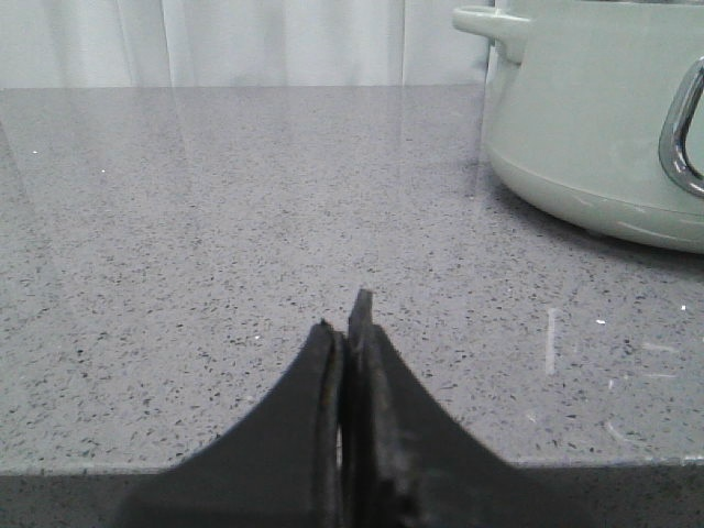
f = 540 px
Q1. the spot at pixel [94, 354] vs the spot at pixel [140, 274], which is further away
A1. The spot at pixel [140, 274].

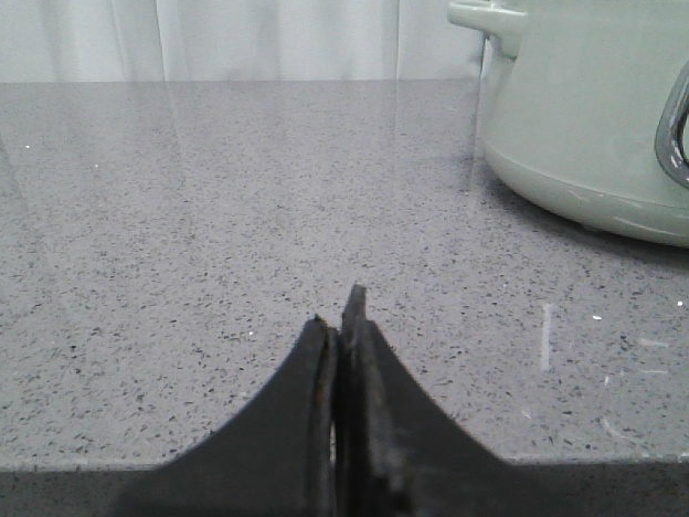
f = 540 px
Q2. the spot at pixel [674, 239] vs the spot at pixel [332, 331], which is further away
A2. The spot at pixel [674, 239].

